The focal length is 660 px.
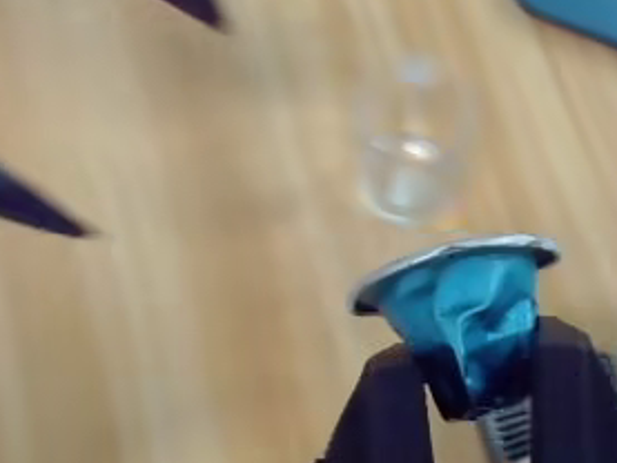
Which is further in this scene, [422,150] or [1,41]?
[1,41]

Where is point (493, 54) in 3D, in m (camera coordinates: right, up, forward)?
(0.136, 0.132, 0.510)

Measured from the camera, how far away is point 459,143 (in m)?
0.478

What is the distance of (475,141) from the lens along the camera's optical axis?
0.478m

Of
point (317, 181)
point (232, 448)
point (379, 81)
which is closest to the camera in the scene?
point (232, 448)

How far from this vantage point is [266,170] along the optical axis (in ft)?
1.566

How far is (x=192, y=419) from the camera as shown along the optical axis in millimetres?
406

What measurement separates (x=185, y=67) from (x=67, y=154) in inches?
3.80

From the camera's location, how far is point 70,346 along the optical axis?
432 millimetres

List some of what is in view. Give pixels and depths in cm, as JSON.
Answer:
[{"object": "blue coffee capsule", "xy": [464, 301], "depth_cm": 10.4}]

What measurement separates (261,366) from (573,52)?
33.1cm

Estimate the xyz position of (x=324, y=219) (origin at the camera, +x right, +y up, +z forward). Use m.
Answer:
(0.010, 0.008, 0.459)

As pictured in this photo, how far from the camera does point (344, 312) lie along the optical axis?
42.8 cm

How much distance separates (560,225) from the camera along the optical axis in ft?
1.461

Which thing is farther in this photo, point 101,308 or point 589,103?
point 589,103

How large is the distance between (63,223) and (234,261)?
0.210 meters

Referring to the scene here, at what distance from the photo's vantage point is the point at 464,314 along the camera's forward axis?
4.07 inches

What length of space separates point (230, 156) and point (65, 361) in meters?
0.164
